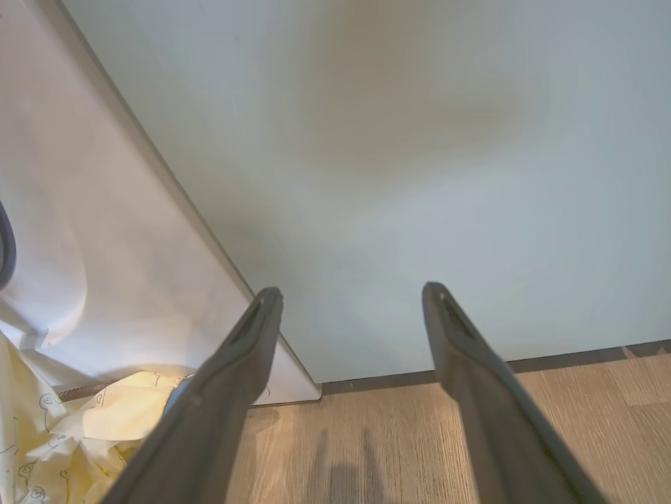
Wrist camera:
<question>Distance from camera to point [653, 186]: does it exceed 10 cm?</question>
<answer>Yes</answer>
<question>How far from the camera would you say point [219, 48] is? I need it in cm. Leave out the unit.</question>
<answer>16.8</answer>
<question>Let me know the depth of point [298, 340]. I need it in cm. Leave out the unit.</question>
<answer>35.6</answer>
